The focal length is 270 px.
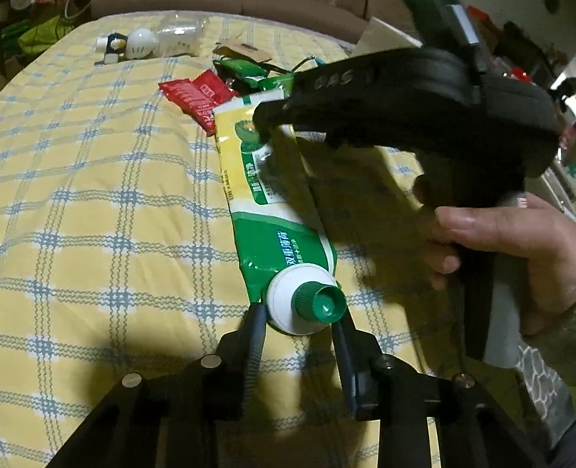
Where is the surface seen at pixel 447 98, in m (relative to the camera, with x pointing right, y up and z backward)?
(0.054, 0.048, -0.072)

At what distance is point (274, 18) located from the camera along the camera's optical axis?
0.750 m

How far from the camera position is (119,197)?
13.1 cm

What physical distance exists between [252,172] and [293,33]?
1.389 ft

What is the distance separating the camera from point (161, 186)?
0.145 meters

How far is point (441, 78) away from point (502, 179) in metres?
0.056

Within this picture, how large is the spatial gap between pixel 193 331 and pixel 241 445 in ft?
0.189

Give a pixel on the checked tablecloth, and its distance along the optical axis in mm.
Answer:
[83, 225], 116 mm

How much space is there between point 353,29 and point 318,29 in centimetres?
15.0

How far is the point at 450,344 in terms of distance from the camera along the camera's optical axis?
0.148 meters

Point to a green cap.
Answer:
(320,303)

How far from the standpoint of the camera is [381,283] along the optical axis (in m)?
0.158

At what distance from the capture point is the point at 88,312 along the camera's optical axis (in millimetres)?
98

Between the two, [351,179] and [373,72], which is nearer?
[373,72]

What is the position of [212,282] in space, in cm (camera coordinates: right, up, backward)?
(-3.8, -2.4, -12.8)

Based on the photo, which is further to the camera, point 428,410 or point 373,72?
point 373,72

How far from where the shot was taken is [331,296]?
0.337 feet

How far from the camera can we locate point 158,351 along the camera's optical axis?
0.333 feet

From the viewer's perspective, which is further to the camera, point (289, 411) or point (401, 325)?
point (401, 325)
